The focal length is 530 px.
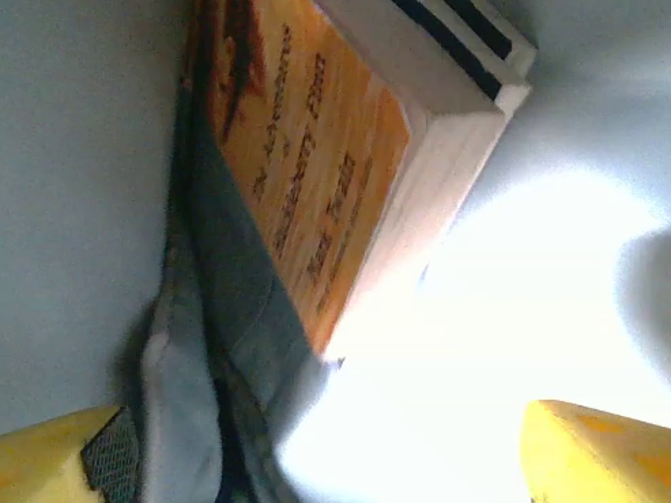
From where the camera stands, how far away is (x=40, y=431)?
8.0cm

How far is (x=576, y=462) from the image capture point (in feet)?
0.25

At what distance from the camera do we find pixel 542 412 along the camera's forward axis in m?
0.09

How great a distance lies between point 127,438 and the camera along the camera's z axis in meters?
0.09

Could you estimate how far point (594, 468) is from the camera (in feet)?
0.24

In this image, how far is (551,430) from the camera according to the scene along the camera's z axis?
84 mm

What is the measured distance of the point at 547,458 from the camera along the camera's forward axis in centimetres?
8.6

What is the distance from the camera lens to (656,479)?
0.223ft
